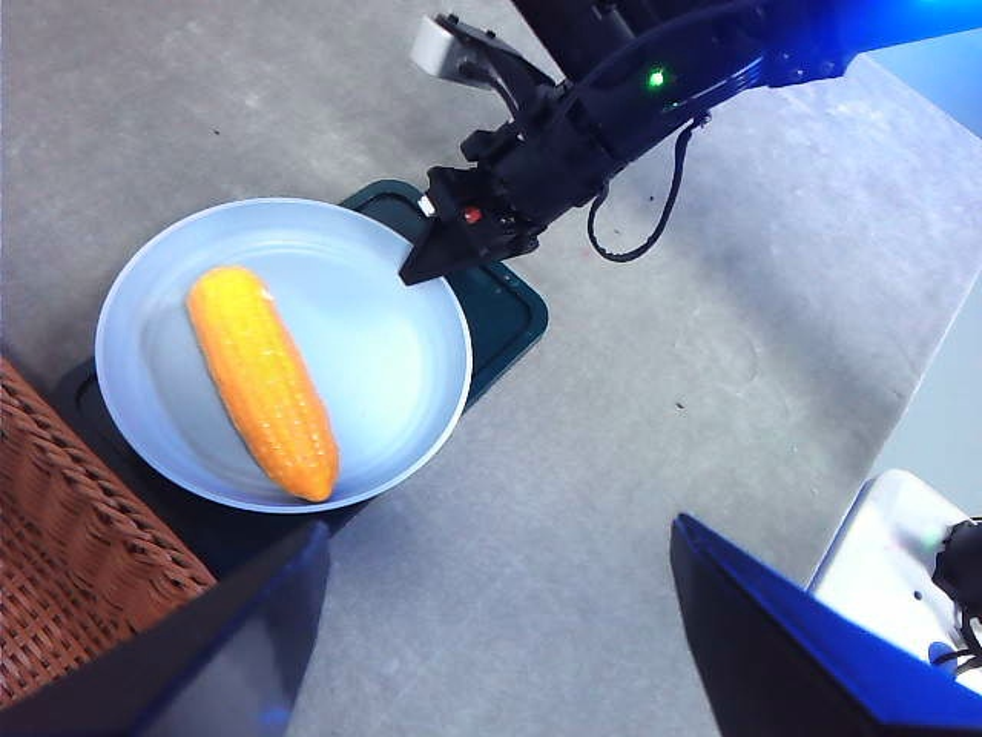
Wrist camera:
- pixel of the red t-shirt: not in the image
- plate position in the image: (384, 337)
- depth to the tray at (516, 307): 49.0 centimetres
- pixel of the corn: (261, 381)
